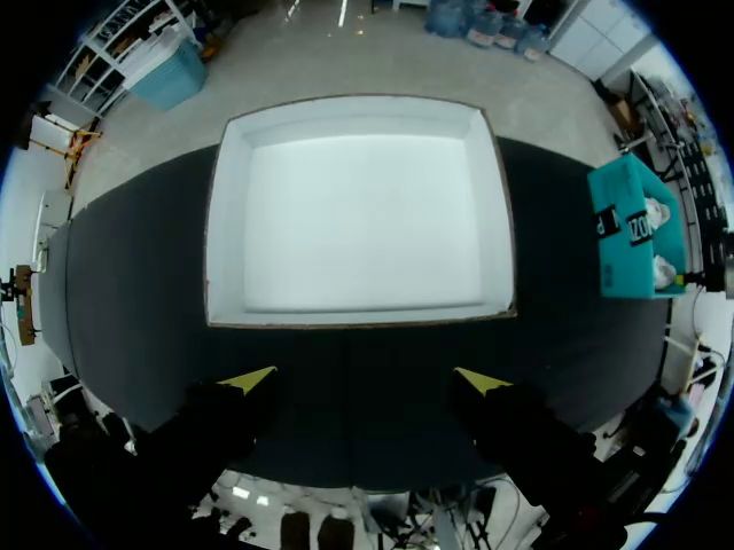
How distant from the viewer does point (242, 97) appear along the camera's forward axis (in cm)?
35.4

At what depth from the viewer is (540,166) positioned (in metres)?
0.348

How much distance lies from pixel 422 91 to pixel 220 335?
583mm

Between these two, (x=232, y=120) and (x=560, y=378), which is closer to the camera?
(x=232, y=120)

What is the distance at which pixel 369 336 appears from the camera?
350 mm

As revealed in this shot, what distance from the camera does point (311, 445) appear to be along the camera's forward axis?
1.149ft

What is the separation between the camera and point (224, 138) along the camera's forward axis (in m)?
0.250

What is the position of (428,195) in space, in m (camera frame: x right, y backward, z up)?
(0.093, -0.348, 0.132)

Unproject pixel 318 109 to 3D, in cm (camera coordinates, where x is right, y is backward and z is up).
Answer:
(-6.9, -27.2, 24.1)

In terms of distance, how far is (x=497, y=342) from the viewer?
1.142 feet

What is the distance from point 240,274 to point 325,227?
0.150 metres

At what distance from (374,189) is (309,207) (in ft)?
0.337

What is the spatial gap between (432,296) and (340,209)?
18.8 centimetres

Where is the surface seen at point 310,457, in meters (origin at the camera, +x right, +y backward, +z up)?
(-0.106, -0.350, -0.325)

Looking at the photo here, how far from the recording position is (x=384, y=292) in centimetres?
34.7

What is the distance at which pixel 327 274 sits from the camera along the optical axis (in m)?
0.348

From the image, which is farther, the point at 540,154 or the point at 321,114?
the point at 540,154

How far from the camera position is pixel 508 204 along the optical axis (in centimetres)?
25.3

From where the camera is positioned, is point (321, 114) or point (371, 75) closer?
point (321, 114)

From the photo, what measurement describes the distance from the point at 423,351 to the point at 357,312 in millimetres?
117

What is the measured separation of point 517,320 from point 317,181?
397 millimetres
